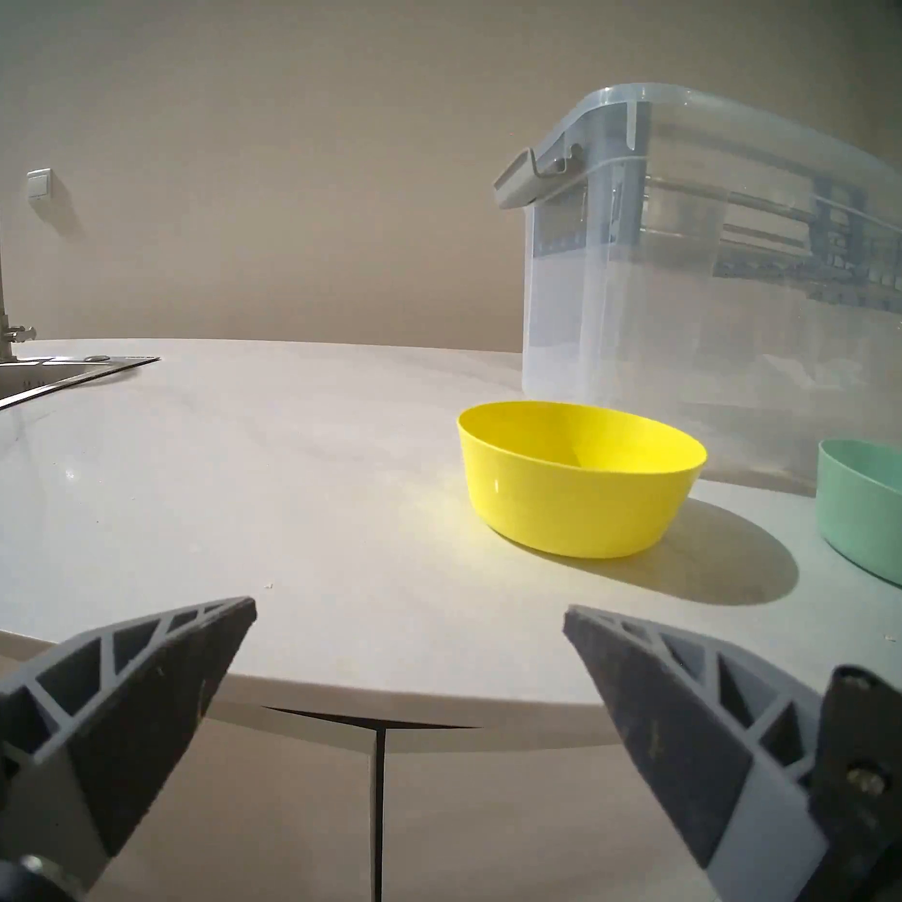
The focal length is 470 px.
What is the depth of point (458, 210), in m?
1.04
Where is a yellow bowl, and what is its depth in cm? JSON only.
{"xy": [577, 492], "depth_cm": 17.9}
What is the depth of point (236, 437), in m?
0.35
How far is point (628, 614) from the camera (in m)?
0.17
